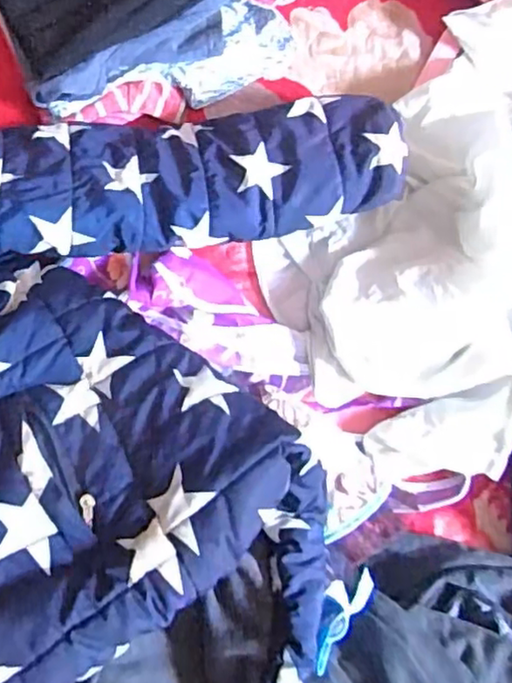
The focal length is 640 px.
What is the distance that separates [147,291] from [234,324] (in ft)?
0.34

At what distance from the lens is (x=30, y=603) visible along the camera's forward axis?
423mm

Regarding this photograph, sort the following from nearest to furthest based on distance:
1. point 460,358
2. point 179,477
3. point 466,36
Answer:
point 179,477 → point 460,358 → point 466,36

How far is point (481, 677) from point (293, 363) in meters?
0.29

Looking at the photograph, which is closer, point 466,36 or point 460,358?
point 460,358

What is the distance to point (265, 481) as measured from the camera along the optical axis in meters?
0.48

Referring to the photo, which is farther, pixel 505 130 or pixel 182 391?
pixel 505 130

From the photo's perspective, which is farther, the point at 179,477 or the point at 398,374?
the point at 398,374

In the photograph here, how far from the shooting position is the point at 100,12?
1.991 ft

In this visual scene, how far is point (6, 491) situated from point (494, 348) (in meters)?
0.43

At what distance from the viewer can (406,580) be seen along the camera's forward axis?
0.66 meters

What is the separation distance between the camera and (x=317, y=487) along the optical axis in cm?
55.5

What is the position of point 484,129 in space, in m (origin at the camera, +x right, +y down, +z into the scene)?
(0.231, -0.223, 0.671)

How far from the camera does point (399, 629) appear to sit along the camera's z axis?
0.59 m

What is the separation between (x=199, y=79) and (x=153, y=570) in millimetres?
501

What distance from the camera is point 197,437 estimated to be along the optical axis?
0.49m

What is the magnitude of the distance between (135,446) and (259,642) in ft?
0.55

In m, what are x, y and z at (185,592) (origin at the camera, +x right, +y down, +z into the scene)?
(-0.051, 0.160, 0.449)

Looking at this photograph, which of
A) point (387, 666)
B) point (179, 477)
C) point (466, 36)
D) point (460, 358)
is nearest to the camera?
point (179, 477)

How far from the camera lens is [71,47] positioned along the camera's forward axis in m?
0.59

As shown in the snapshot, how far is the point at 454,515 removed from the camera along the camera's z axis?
2.265 feet

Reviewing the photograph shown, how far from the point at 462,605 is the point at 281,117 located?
473 millimetres

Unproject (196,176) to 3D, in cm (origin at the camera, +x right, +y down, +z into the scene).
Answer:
(-5.9, -15.9, 59.1)
